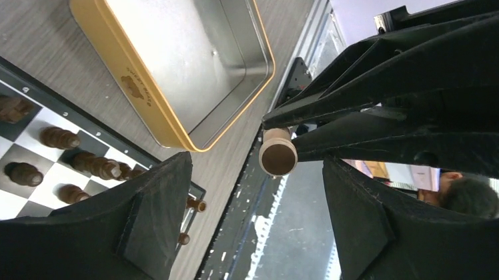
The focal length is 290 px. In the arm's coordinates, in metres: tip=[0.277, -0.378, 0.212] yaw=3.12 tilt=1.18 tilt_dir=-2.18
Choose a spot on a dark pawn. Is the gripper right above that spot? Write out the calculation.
Dark pawn: at (26, 176)
Where the gripper would land: (254, 156)
Gap right in the picture: about -0.055 m
Gap up in the picture: about -0.021 m
Picture right, in the arm's axes = (cos(yaw), sin(yaw)) = (cos(3.12), sin(3.12)) = (-1.000, 0.022)
Picture up, in the arm's axes = (-sin(yaw), cos(yaw)) = (-0.022, -1.000)
Move = gap right * picture right + gap up * picture up = -0.055 * (-1.000, 0.022) + (-0.021) * (-0.022, -1.000) = (0.055, 0.020) m
New position = tip + move = (0.277, -0.378) + (0.055, 0.020) = (0.332, -0.358) m
Length of the move = sqrt(0.055^2 + 0.020^2) = 0.059 m
Lined up (within 0.02 m)? 0.059 >= 0.02, so no
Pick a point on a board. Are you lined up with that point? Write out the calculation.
Board: at (10, 200)
Where the gripper would land: (254, 156)
Gap right in the picture: about -0.059 m
Gap up in the picture: about -0.040 m
Picture right, in the arm's axes = (cos(yaw), sin(yaw)) = (cos(3.12), sin(3.12)) = (-1.000, 0.022)
Picture up, in the arm's axes = (-sin(yaw), cos(yaw)) = (-0.022, -1.000)
Move = gap right * picture right + gap up * picture up = -0.059 * (-1.000, 0.022) + (-0.040) * (-0.022, -1.000) = (0.060, 0.039) m
New position = tip + move = (0.277, -0.378) + (0.060, 0.039) = (0.337, -0.339) m
Length of the move = sqrt(0.060^2 + 0.039^2) = 0.072 m
Lined up (within 0.02 m)? 0.072 >= 0.02, so no
